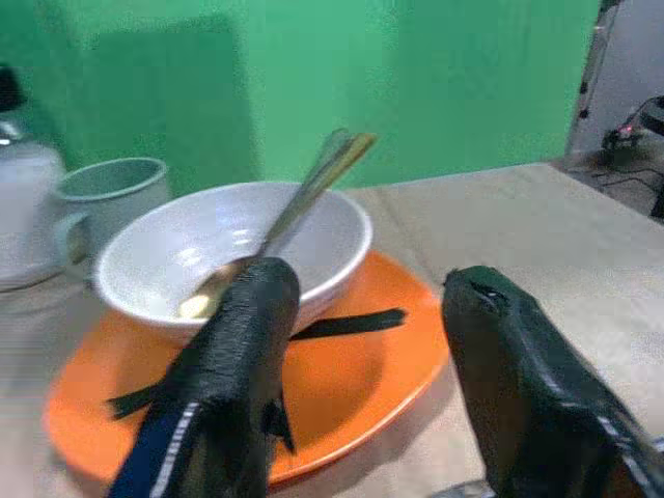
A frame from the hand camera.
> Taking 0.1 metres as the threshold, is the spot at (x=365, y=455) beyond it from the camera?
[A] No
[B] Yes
B
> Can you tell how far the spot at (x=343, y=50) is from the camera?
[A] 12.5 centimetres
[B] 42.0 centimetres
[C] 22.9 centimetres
B
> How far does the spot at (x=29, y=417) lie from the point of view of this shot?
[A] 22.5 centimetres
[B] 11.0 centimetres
A
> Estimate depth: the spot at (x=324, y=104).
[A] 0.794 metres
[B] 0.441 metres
B
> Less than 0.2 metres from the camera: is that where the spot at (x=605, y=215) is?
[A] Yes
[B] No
B
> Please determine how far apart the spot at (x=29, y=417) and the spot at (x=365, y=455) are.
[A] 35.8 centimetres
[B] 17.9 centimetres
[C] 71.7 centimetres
B
